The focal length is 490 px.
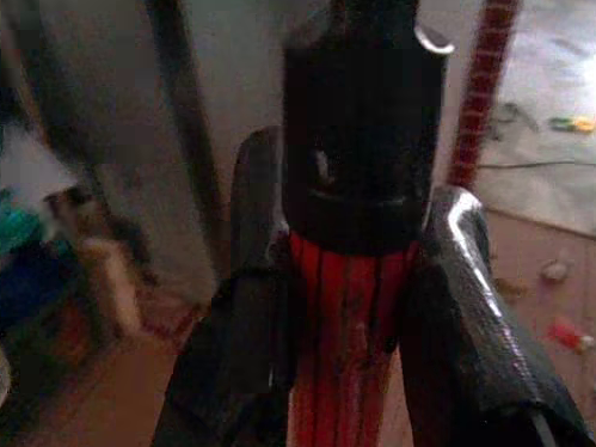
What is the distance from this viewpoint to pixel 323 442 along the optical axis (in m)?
0.098

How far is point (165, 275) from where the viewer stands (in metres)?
0.965

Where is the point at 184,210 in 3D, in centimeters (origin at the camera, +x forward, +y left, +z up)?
(80.4, 18.5, 2.1)

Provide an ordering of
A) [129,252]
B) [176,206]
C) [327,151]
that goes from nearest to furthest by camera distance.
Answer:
[327,151] → [176,206] → [129,252]

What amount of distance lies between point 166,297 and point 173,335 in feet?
0.254

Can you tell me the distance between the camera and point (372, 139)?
0.060m

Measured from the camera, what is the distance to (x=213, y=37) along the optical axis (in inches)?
25.10

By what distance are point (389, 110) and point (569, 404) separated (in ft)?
0.140

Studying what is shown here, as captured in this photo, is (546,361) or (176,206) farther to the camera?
(176,206)

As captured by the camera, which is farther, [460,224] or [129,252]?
[129,252]

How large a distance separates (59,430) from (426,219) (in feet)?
3.315

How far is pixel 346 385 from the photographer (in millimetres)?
86

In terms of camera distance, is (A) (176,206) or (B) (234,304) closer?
(B) (234,304)

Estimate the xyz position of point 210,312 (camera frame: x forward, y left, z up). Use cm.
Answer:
(7.2, 1.3, -1.3)

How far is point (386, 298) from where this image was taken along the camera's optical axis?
7.4cm

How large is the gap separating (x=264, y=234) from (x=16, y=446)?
1019mm

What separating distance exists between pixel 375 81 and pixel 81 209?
95.2 cm

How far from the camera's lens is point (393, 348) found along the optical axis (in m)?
0.083

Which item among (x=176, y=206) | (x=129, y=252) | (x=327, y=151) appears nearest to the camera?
(x=327, y=151)

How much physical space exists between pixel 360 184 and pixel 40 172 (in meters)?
0.707

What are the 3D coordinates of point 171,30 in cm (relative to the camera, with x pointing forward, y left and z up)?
(58.2, 15.0, 23.0)

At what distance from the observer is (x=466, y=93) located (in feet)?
3.711

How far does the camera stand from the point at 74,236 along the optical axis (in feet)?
2.771
